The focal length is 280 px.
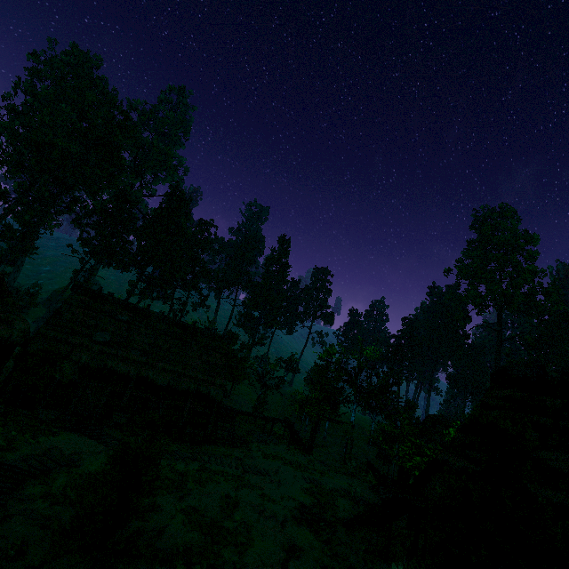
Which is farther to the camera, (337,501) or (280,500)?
(337,501)

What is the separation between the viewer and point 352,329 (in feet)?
240

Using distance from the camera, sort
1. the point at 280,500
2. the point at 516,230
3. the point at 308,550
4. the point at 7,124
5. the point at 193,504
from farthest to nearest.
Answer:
1. the point at 516,230
2. the point at 7,124
3. the point at 280,500
4. the point at 193,504
5. the point at 308,550

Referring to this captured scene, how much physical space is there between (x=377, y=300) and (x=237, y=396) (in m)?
47.2

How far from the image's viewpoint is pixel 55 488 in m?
10.2

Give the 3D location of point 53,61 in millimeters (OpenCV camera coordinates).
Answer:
(-45615, -44033, 56250)

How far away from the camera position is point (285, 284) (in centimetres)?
6950

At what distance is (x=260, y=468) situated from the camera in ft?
58.8

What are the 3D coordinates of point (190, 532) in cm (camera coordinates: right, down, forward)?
(-320, 848, 970)

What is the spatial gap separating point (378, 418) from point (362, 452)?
1843 inches

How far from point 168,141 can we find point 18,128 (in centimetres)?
2957

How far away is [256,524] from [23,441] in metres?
10.6

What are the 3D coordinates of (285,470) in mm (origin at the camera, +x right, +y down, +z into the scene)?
(85, 11825, 18062)

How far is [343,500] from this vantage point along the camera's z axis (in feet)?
52.0

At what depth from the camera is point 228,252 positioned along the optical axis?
64.3 meters

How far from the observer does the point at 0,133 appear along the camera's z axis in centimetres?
5125

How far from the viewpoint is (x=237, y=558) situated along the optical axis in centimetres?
916

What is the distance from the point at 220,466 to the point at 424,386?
71199 millimetres

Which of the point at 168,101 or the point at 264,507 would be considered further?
the point at 168,101

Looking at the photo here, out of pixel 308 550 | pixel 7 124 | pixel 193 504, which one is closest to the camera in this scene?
pixel 308 550

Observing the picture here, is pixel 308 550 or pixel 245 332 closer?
pixel 308 550

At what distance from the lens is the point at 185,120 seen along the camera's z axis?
66.1m

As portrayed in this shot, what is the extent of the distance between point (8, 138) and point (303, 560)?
6629 cm
